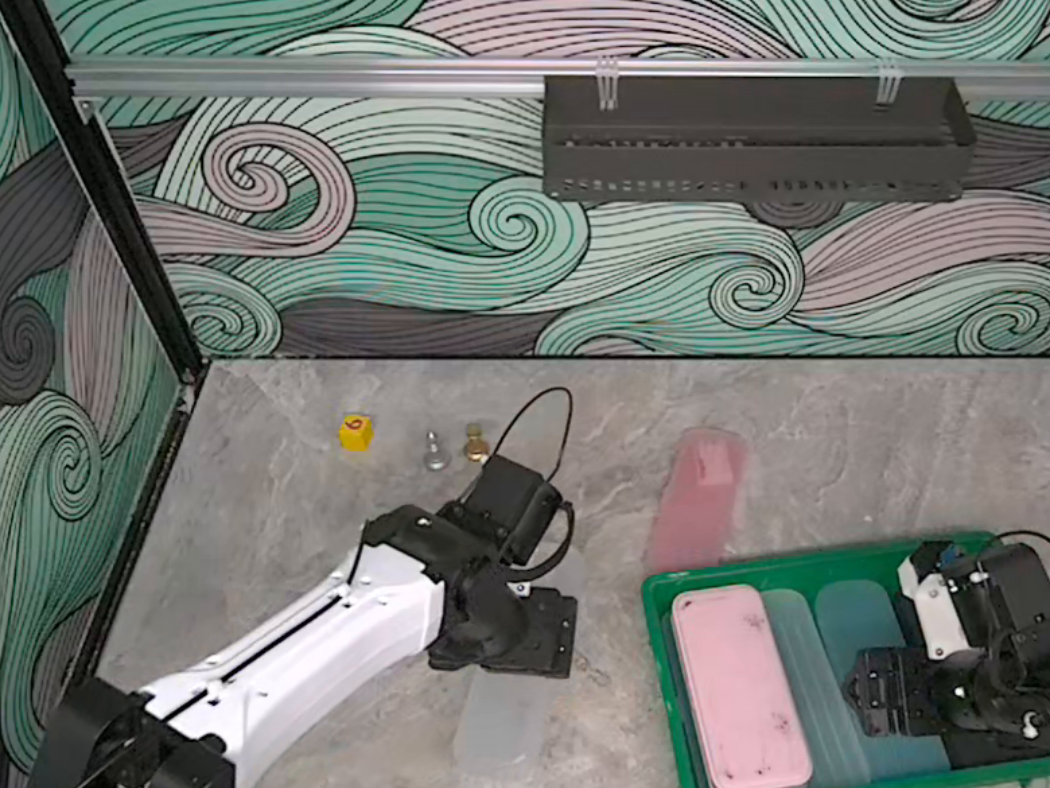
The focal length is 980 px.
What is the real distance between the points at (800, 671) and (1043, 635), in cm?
33.0
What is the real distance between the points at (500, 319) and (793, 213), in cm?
38.3
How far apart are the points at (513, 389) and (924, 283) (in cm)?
52.2
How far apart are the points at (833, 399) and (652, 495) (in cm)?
27.4
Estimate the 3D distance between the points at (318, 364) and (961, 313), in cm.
82.0
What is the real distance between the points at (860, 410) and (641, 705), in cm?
47.5
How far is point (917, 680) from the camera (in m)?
0.743
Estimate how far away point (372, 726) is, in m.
0.923
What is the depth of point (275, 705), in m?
0.485
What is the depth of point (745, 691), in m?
0.892
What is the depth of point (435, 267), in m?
1.183
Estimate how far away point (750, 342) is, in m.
1.255
